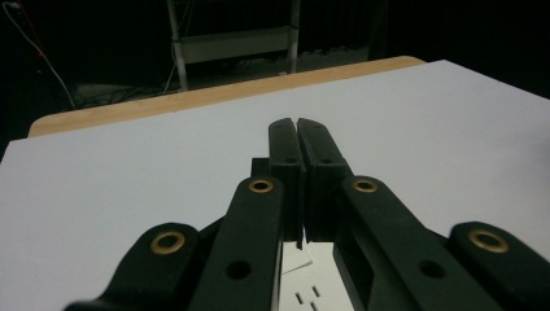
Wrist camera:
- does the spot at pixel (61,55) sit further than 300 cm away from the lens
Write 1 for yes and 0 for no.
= 0
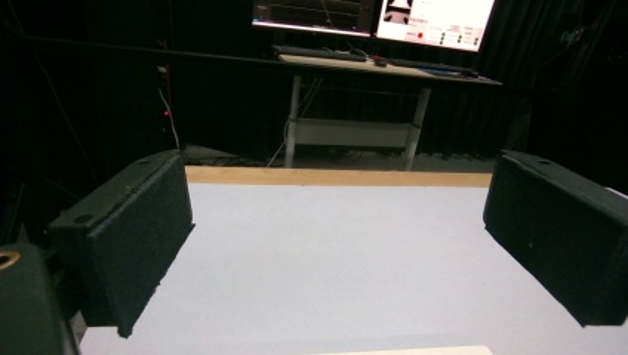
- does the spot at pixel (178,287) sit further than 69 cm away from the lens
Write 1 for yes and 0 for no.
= 0
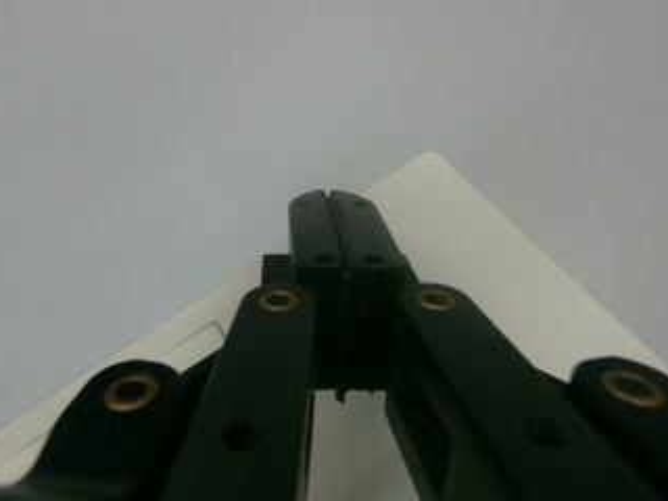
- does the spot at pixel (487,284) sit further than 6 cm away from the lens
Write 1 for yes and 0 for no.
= 1
